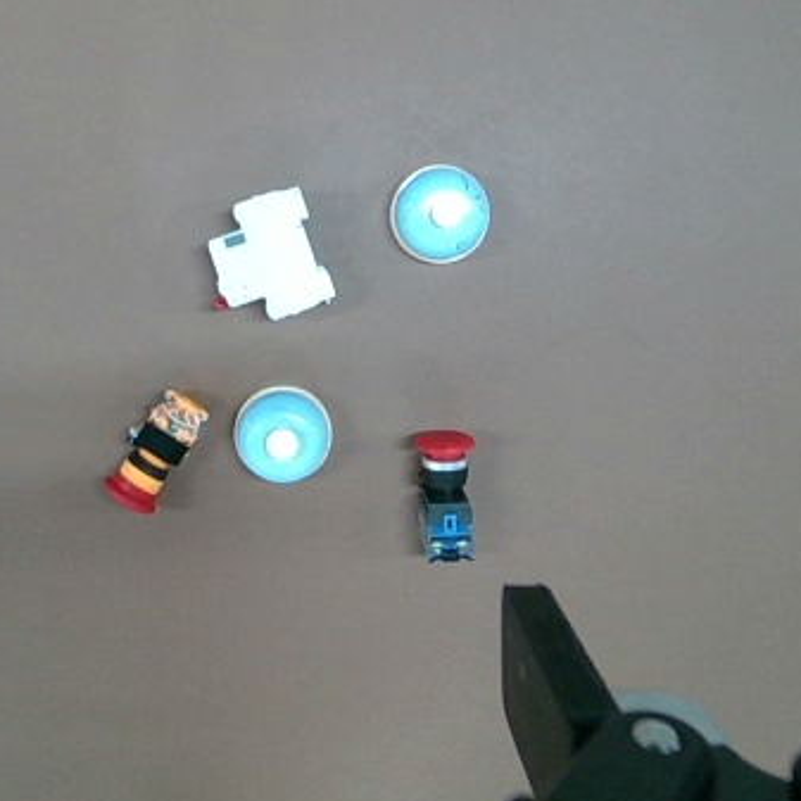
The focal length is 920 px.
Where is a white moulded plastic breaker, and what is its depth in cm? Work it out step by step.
Position in the image: (267, 260)
Endpoints: (244, 199), (283, 317)
Size in the image = √((283 - 244)² + (317 - 199)²) = 124 px
True size ≈ 7.8 cm
Distance from the camera = focal length · true size / size in the image = 920 · 7.8 / 124 = 57.9 cm
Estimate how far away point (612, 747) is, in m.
0.103
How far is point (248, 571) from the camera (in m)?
0.617
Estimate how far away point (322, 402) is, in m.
0.615
